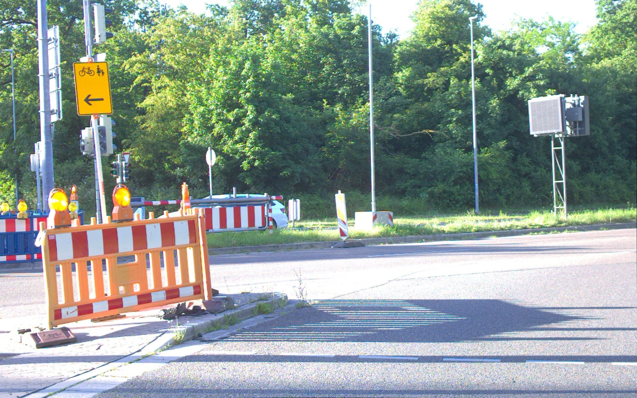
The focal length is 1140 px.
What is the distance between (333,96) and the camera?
69.8m

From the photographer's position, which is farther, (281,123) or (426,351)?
(281,123)

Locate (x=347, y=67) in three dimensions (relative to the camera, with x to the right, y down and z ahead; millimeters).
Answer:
(1831, -7393, 66304)

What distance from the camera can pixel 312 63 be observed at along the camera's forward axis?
6698 centimetres

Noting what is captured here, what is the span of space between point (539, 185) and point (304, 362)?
178ft

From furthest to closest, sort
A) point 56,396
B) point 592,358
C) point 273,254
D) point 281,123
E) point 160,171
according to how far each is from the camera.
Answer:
point 160,171 → point 281,123 → point 273,254 → point 592,358 → point 56,396

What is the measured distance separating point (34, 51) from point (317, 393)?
65.6 meters

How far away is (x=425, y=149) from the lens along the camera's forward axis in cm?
6585

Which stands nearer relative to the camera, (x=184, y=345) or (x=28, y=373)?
(x=28, y=373)

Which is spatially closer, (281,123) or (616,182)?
(281,123)

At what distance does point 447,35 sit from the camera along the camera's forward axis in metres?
68.1

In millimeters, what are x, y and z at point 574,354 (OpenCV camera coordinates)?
(2300, 1408, 10112)

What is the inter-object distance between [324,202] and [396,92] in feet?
35.8

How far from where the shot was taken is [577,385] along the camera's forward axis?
865 centimetres

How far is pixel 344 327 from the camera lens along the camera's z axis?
11.9m

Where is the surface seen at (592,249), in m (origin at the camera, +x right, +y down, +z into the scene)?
(6.07, 1.18, 24.96)

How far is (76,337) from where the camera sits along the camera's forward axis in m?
10.6

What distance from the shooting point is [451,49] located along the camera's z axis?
67.7 m

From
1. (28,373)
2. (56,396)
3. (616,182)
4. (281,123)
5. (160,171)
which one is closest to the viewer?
(56,396)

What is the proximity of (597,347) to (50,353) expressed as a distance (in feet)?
16.4

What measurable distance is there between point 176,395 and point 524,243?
1973 cm

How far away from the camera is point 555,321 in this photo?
12359 millimetres

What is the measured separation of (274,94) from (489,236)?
2620 cm
